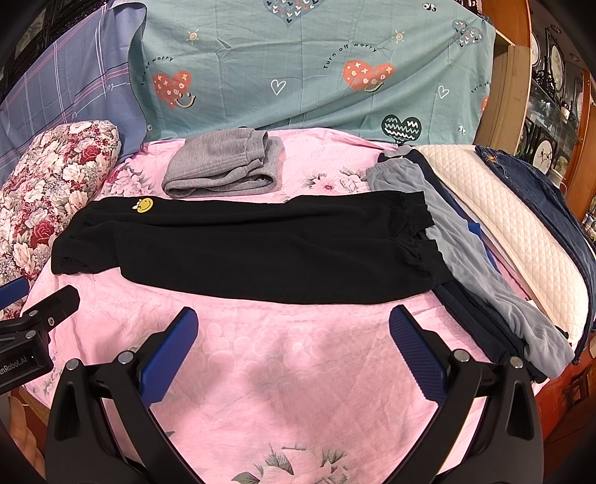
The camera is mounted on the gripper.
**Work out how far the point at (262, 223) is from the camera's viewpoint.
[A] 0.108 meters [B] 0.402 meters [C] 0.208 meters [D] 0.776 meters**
[B] 0.402 meters

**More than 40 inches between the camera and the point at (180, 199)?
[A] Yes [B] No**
[B] No

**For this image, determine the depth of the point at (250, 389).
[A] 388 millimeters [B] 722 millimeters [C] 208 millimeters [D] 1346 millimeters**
[C] 208 millimeters

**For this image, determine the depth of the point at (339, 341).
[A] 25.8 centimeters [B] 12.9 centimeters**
[A] 25.8 centimeters

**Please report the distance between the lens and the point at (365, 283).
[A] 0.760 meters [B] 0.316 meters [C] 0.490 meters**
[B] 0.316 meters

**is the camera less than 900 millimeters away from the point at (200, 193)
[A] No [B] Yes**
[B] Yes

